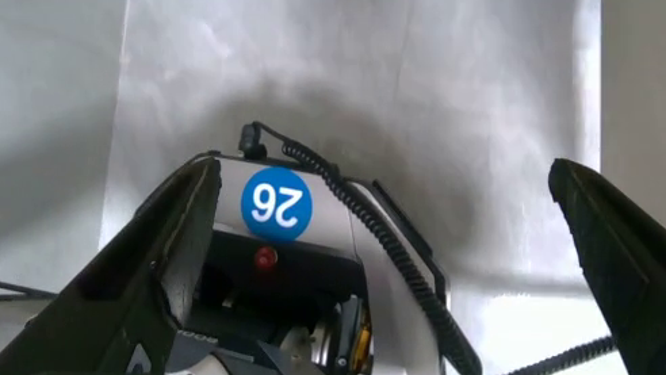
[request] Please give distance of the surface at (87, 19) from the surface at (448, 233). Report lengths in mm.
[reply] It comes to 738mm.
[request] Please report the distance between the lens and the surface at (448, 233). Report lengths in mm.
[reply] 750mm or so.
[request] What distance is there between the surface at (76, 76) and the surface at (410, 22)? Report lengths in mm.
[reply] They're about 595mm apart.
